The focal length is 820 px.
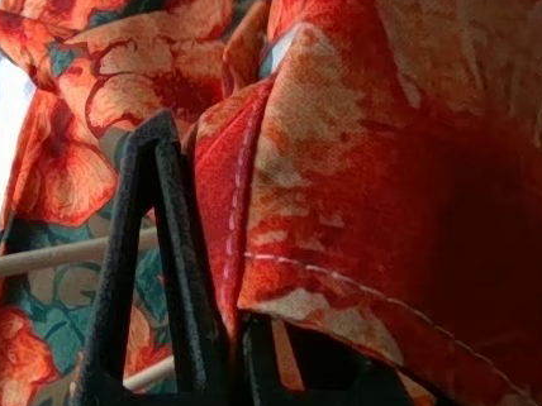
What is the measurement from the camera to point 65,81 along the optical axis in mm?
443

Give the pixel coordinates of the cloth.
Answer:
(459, 142)

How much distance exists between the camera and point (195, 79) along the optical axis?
1.421 ft

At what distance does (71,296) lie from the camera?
1.505 feet

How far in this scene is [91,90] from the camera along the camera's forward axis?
0.43 metres

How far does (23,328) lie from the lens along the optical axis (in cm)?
46.8
